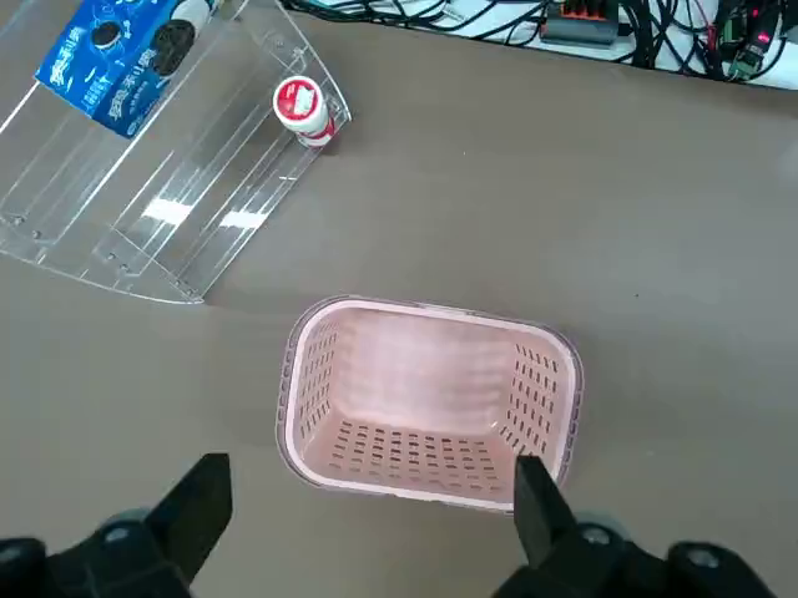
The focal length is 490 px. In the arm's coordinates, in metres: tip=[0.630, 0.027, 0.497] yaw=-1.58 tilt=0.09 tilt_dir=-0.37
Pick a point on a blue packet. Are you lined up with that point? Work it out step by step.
Blue packet: pixel (117, 69)
Where the gripper would land: (389, 328)
Gap right in the image ≈ -0.210 m
Gap up in the image ≈ 0.230 m
Image right, in the arm's axes = (cos(yaw), sin(yaw)) = (cos(-1.58), sin(-1.58)) = (-0.009, -1.000)
Image up, in the arm's axes = (-sin(yaw), cos(yaw)) = (1.000, -0.009)
Move = gap right × image right + gap up × image up = -0.210 × (-0.009, -1.000) + 0.230 × (1.000, -0.009) = (0.232, 0.208) m
New position = tip + move = (0.630, 0.027) + (0.232, 0.208) = (0.862, 0.235) m
Distance to move = √(0.232² + 0.208²) = 0.312 m
Lined up (within 0.02 m)? 0.312 ≥ 0.02, so no
